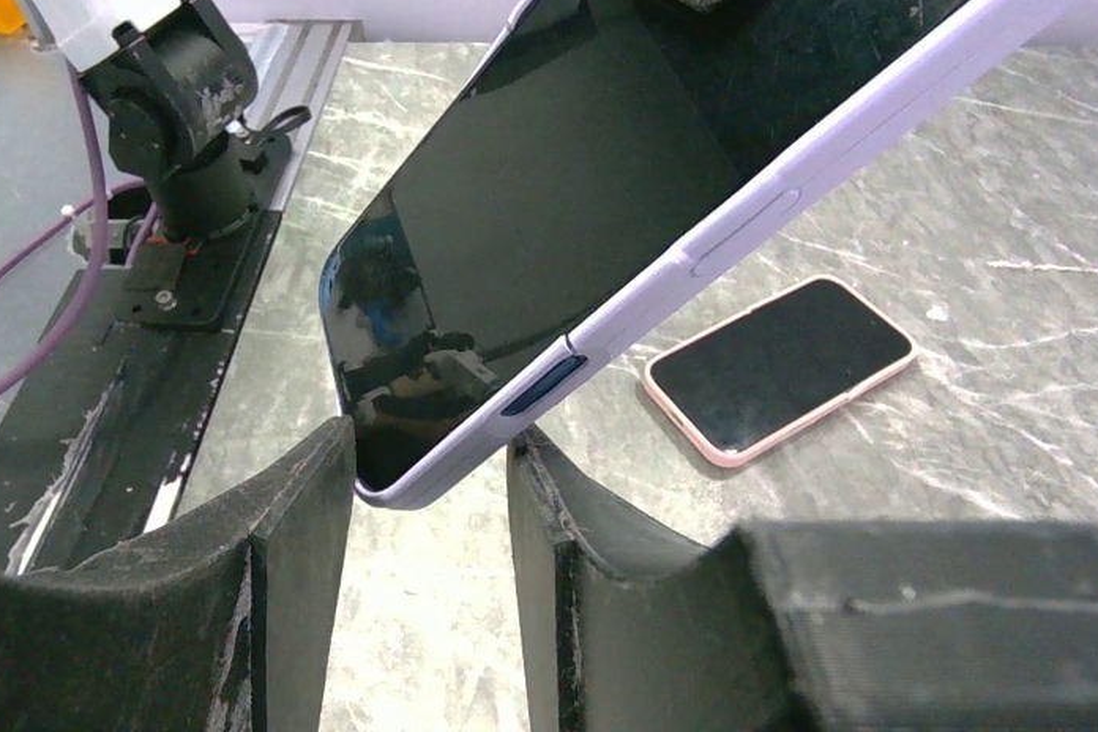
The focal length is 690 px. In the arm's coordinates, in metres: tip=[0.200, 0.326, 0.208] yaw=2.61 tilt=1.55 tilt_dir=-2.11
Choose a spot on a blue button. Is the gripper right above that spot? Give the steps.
Blue button: pixel (573, 362)
Going straight down, the gripper lands at: (432, 436)
Offset right in the image ≈ 0.025 m
Offset up in the image ≈ -0.012 m, ignoring height (the point only appears above the landing spot because of the viewpoint)
Image right, in the arm's axes = (cos(yaw), sin(yaw)) = (cos(2.61), sin(2.61)) = (-0.862, 0.507)
Image up, in the arm's axes = (-sin(yaw), cos(yaw)) = (-0.507, -0.862)
Move = offset right · image right + offset up · image up = 0.025 · (-0.862, 0.507) + (-0.012) · (-0.507, -0.862) = (-0.015, 0.023) m
Goal = tip + move = (0.200, 0.326) + (-0.015, 0.023) = (0.185, 0.349) m
Distance to move = √((-0.015)² + 0.023²) = 0.027 m
Lined up (within 0.02 m)? 0.027 ≥ 0.02, so no
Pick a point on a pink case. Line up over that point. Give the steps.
Pink case: pixel (728, 459)
Going straight down, the gripper lands at: (432, 436)
Offset right in the image ≈ 0.139 m
Offset up in the image ≈ 0.099 m, ignoring height (the point only appears below the landing spot because of the viewpoint)
Image right, in the arm's axes = (cos(yaw), sin(yaw)) = (cos(2.61), sin(2.61)) = (-0.862, 0.507)
Image up, in the arm's axes = (-sin(yaw), cos(yaw)) = (-0.507, -0.862)
Move = offset right · image right + offset up · image up = 0.139 · (-0.862, 0.507) + 0.099 · (-0.507, -0.862) = (-0.170, -0.015) m
Goal = tip + move = (0.200, 0.326) + (-0.170, -0.015) = (0.030, 0.311) m
Distance to move = √((-0.170)² + (-0.015)²) = 0.171 m
Lined up already (within 0.02 m)? 0.171 ≥ 0.02, so no
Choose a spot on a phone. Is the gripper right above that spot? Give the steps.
Phone: pixel (754, 377)
Going straight down, the gripper lands at: (432, 436)
Offset right in the image ≈ 0.164 m
Offset up in the image ≈ 0.149 m
Image right, in the arm's axes = (cos(yaw), sin(yaw)) = (cos(2.61), sin(2.61)) = (-0.862, 0.507)
Image up, in the arm's axes = (-sin(yaw), cos(yaw)) = (-0.507, -0.862)
Move = offset right · image right + offset up · image up = 0.164 · (-0.862, 0.507) + 0.149 · (-0.507, -0.862) = (-0.217, -0.045) m
Goal = tip + move = (0.200, 0.326) + (-0.217, -0.045) = (-0.017, 0.281) m
Distance to move = √((-0.217)² + (-0.045)²) = 0.222 m
Lined up (within 0.02 m)? 0.222 ≥ 0.02, so no
